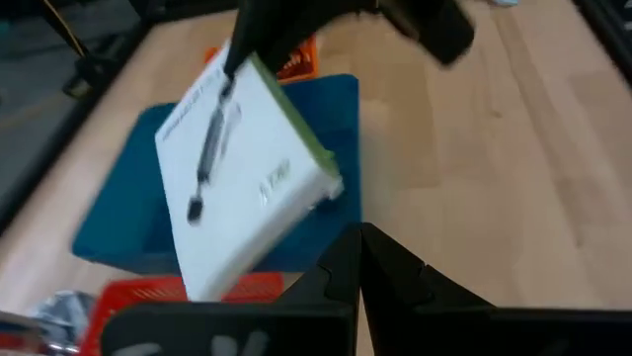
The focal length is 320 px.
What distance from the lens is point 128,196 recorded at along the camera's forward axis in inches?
13.14

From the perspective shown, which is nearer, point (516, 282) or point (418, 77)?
point (516, 282)

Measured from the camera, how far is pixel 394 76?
0.404m

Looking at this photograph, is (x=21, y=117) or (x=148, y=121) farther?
(x=21, y=117)

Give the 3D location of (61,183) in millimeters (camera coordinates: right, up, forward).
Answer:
(-355, -2, 436)

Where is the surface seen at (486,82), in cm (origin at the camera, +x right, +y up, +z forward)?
(19.2, 11.4, 36.3)

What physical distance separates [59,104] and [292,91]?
115.76 inches

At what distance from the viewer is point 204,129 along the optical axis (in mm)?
205

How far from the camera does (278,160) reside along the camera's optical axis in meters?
0.156

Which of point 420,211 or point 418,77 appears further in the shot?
point 418,77

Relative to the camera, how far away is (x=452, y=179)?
0.301 meters

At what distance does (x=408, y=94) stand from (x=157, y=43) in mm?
519

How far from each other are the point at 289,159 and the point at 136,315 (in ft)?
0.392

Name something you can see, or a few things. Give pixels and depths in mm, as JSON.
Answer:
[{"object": "blue bin", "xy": [340, 118], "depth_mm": 358}]

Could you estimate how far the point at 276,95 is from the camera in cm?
17.0

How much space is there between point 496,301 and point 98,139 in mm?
545

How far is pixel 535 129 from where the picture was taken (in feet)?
1.023

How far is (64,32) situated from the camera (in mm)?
2461
